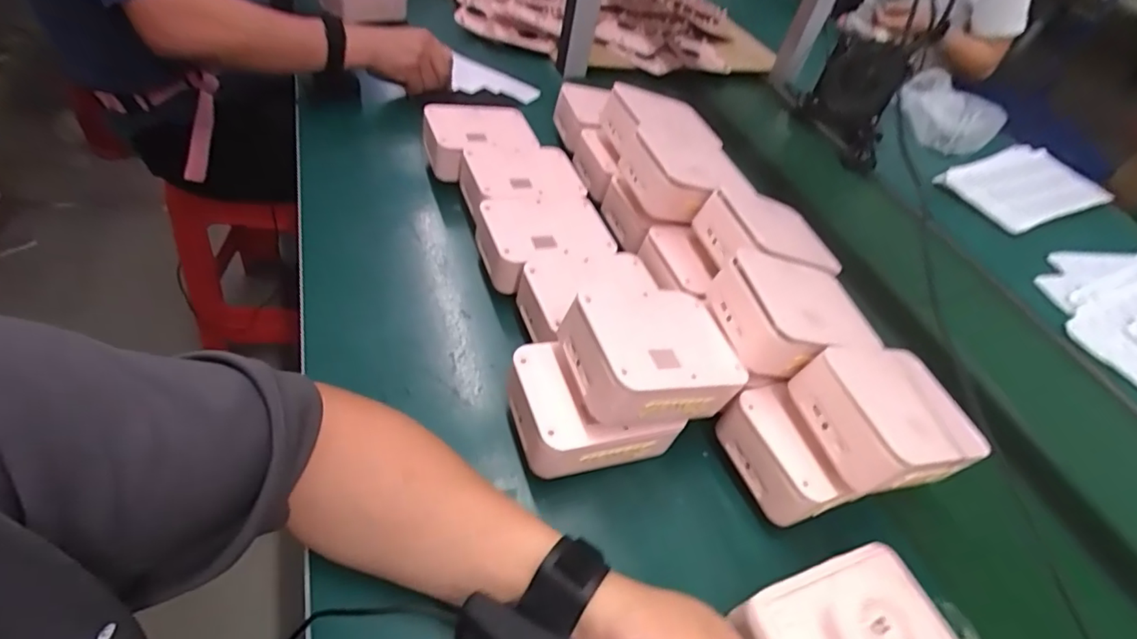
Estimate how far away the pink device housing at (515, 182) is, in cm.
62.9
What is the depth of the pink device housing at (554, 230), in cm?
58.2
